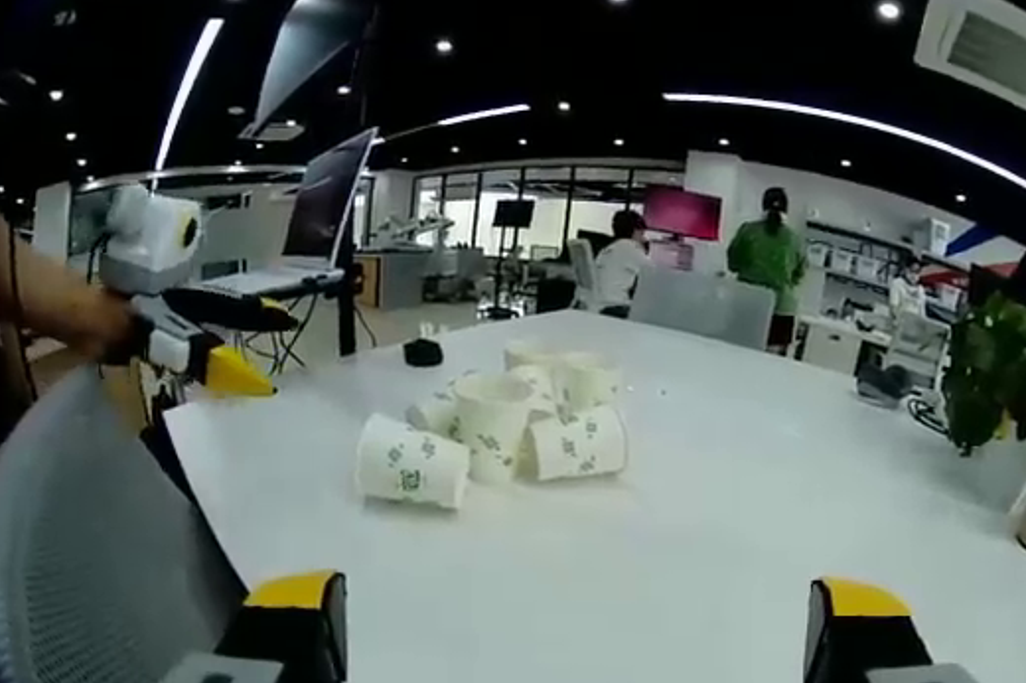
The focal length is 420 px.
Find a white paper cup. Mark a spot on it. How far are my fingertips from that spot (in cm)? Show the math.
Where the fingertips would meet: pixel (608, 552), depth ≈ 12.8 cm
White paper cup: pixel (490, 447), depth ≈ 35.6 cm
Forward = object depth - fingertip depth = 35.6 - 12.8 = 22.8 cm
Right of the fingertips ≈ -8.4 cm
Down from the fingertips ≈ 0.0 cm
Straight-line distance = √(forward² + right² + down²) = √(22.8² + (-8.4)² + 0.0²) = 24.3 cm
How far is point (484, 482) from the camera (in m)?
0.370
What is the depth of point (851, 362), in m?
2.373
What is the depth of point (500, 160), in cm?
512.2
